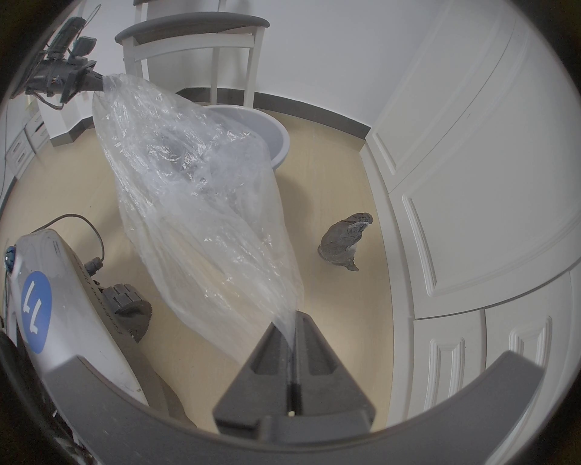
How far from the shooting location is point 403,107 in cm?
40.0

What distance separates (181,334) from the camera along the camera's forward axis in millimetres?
249

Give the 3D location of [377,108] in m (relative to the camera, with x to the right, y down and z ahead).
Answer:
(0.493, -0.708, 0.665)

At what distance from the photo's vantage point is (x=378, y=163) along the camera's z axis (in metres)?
0.553

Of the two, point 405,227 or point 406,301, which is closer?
point 406,301

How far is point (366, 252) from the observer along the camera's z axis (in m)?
0.455

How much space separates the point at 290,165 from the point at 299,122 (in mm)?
418

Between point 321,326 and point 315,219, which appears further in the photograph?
point 315,219

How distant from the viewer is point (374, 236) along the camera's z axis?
0.495 meters

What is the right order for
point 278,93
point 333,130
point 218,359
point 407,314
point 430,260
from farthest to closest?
point 333,130 → point 278,93 → point 407,314 → point 430,260 → point 218,359

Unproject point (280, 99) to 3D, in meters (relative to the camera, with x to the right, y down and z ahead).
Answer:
(-0.056, -0.739, 0.699)

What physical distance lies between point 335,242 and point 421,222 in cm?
26.9

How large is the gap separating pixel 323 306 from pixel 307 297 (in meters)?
0.045

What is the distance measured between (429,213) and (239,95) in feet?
3.360

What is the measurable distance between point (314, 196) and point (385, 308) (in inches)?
16.27

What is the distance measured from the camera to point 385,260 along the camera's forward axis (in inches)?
18.16

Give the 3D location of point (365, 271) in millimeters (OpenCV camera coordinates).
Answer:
(218, 111, 425)

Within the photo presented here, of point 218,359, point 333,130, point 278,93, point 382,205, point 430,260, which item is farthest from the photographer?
point 333,130

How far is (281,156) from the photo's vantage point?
0.630 ft

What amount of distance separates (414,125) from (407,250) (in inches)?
15.92

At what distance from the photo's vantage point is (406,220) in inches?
15.29

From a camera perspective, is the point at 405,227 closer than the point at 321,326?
No

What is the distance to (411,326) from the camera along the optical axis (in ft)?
0.976
